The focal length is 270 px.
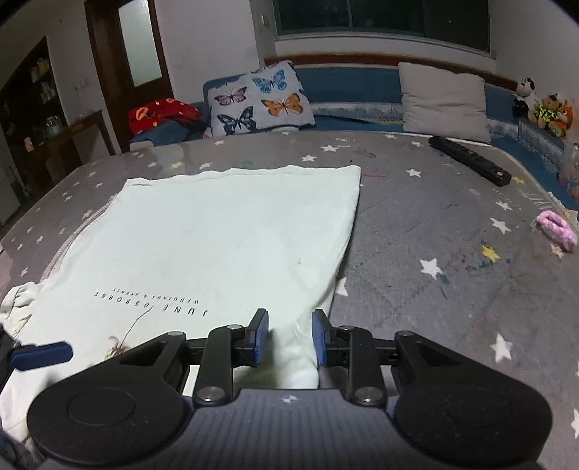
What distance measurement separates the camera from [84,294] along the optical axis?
23.6 centimetres

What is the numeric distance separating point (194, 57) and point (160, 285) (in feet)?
7.142

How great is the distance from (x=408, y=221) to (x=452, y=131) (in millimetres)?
1500

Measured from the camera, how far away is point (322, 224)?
0.865ft

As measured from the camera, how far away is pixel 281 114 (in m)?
1.435

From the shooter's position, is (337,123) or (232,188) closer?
(232,188)

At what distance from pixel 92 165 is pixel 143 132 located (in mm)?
872

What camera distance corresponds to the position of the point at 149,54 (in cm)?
181.5

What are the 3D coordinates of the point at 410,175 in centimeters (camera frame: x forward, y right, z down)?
(33.3, 16.7, -10.4)

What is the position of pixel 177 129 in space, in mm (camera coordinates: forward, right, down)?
(1468, -705, -766)

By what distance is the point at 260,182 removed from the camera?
348 mm

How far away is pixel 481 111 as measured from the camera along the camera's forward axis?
1.210m

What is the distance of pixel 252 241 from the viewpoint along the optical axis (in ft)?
0.853

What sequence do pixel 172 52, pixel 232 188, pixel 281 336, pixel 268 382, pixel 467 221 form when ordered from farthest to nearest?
pixel 172 52, pixel 232 188, pixel 467 221, pixel 281 336, pixel 268 382

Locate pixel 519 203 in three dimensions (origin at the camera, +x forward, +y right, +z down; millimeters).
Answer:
(268, 319, -66)

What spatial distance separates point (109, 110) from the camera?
2.004 metres

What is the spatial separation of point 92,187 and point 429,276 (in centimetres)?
64.8

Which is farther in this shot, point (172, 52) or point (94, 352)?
point (172, 52)

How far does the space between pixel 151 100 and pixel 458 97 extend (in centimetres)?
260.4

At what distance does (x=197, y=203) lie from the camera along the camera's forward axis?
1.094 ft

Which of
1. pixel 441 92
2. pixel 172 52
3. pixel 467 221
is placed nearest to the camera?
pixel 467 221

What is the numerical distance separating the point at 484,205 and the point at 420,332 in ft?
0.708
